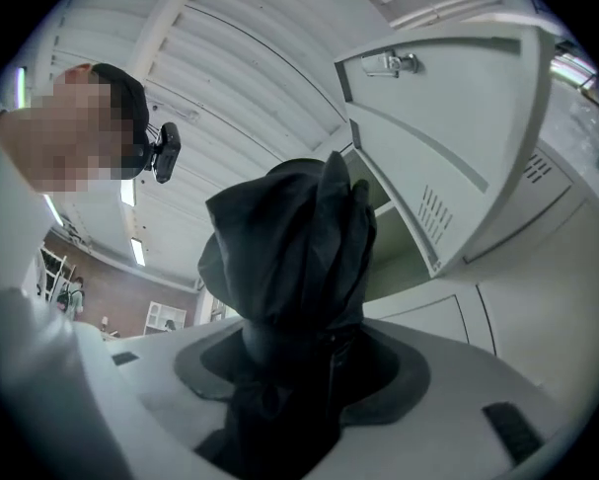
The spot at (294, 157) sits 144.8 centimetres from the camera.
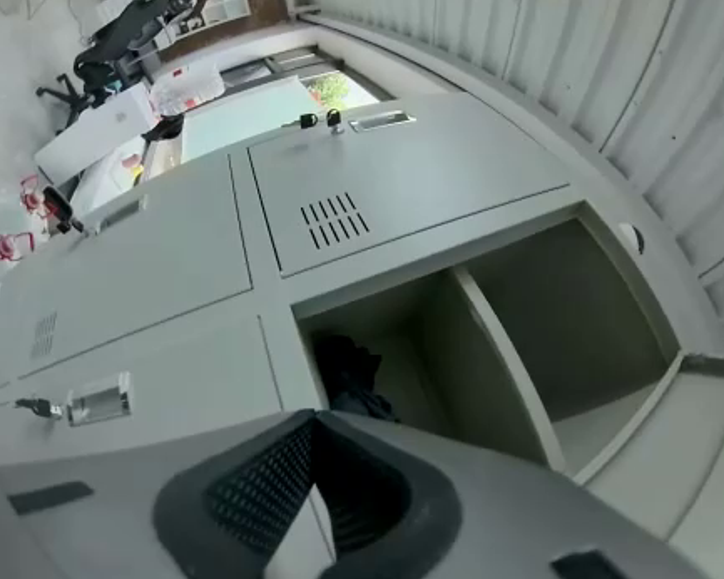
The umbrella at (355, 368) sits 32.6 centimetres from the camera.
